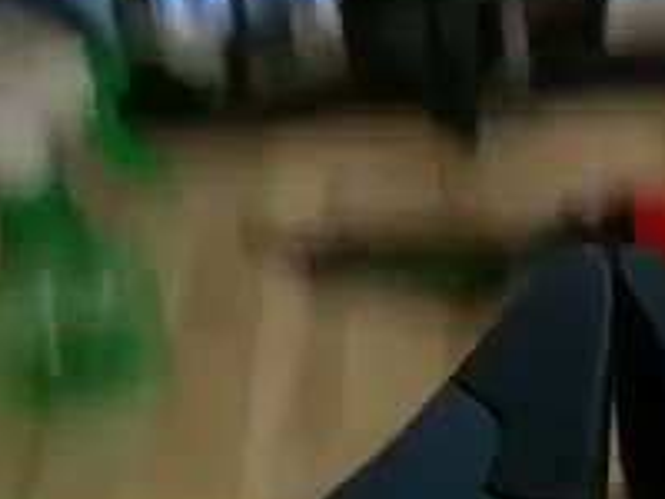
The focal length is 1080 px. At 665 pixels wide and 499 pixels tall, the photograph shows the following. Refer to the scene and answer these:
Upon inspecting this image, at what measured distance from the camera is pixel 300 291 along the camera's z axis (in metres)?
0.583

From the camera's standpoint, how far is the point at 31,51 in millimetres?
499

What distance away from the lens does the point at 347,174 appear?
666mm

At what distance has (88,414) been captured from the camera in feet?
1.740

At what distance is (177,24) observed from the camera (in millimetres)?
795

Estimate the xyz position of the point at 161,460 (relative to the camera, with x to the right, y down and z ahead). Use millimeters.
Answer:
(-71, 89, 502)

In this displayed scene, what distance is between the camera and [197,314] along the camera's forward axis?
0.579m

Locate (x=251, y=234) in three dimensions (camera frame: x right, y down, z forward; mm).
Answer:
(-43, -10, 627)

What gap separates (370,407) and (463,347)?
0.182 ft

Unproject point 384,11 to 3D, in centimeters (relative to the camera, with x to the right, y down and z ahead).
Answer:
(2.4, -11.1, 50.2)

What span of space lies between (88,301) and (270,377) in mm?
90

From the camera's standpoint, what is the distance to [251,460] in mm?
494

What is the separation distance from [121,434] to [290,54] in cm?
30.9

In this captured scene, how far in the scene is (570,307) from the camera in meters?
0.088

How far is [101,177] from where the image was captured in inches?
27.32
